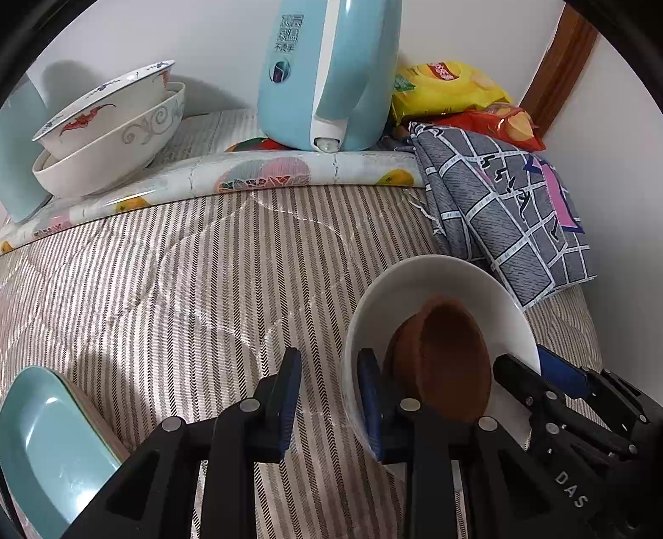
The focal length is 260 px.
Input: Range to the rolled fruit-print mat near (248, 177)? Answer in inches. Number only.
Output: 7.7
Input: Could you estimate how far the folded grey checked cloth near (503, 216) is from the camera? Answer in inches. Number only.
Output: 6.6
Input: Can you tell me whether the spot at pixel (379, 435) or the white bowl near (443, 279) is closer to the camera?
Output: spot at pixel (379, 435)
